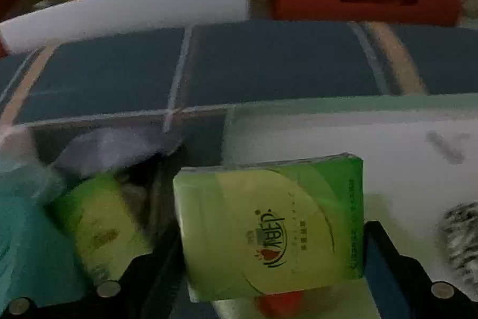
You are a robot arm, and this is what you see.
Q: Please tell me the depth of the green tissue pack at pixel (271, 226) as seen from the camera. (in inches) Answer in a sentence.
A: Relative to the camera, the green tissue pack at pixel (271, 226) sits at a depth of 4.0in.
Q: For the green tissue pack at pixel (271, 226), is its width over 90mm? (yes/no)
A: No.
